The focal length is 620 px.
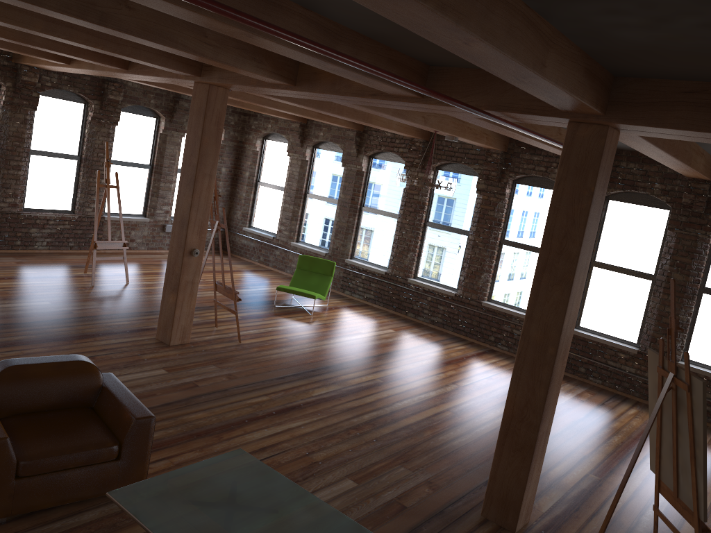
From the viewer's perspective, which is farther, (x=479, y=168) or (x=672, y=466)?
(x=479, y=168)

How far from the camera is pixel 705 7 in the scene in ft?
8.31

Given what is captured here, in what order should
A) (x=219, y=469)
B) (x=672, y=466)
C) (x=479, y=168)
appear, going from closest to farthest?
(x=219, y=469) → (x=672, y=466) → (x=479, y=168)

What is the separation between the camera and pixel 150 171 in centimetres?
1222

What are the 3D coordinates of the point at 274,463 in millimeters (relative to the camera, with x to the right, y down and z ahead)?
(-657, 1835, 4996)

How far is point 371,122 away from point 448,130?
148cm

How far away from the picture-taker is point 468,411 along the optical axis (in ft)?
22.8

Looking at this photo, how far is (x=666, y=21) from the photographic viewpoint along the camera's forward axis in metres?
2.79

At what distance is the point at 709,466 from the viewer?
6670 millimetres

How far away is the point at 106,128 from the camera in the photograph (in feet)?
36.6

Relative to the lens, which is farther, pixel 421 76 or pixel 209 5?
pixel 421 76

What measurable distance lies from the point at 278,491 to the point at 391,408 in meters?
3.18

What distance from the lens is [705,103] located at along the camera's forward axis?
12.4ft

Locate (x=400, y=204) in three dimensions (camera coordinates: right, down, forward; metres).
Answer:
(0.82, -0.62, 11.27)

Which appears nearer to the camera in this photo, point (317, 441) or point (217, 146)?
point (317, 441)

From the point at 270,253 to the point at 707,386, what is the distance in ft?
27.2

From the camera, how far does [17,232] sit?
33.9ft

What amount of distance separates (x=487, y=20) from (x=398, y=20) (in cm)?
40

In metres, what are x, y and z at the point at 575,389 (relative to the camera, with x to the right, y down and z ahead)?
(3.05, 2.10, 8.53)

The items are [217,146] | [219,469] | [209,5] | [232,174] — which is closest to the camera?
[209,5]

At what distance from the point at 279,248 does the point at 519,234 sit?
5.19 meters

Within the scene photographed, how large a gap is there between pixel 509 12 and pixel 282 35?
3.45ft

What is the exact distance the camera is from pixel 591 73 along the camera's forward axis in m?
3.78
